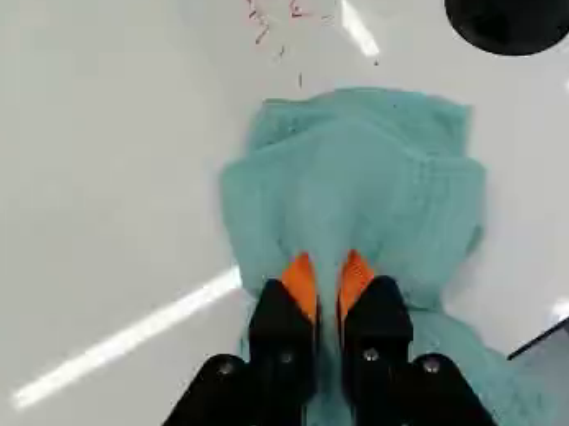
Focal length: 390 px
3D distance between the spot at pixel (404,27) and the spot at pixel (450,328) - 20.8 cm
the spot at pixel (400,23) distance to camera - 27.0 cm
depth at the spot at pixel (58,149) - 29.5 cm
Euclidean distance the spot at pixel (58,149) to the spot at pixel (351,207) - 22.1 cm
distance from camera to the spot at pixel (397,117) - 23.5 cm
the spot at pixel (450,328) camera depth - 18.4 cm
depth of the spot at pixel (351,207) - 20.2 cm
